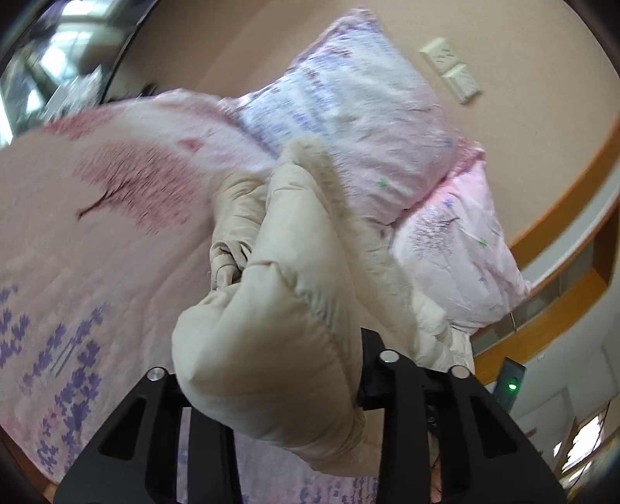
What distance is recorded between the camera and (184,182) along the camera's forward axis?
0.22 meters

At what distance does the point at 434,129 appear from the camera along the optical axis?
0.42 meters

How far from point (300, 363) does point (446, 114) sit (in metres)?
0.59

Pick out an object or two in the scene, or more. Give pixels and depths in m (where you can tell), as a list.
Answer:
- cream puffer jacket (295, 240)
- socket plate (452, 74): 0.393 m
- pink bedspread (97, 233)
- wooden ledge (562, 233)

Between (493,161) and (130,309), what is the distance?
2.663 ft

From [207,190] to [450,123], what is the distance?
0.53m

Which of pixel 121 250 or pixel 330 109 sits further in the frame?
pixel 330 109

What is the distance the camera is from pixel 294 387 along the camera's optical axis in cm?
6.0

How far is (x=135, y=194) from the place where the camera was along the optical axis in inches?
6.57

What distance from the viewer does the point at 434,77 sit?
41.4 cm

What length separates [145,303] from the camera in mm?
130

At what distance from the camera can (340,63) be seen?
0.38 m

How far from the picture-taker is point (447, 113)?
0.42 metres

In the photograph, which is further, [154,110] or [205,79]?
[205,79]

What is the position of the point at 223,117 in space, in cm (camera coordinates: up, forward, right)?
(25.6, 37.9, -15.8)

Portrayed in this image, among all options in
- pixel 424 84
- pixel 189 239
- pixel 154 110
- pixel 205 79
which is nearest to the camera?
pixel 189 239

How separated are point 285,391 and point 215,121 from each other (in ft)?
1.43

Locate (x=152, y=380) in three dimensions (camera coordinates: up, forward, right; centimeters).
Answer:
(-4.4, 6.2, -5.4)
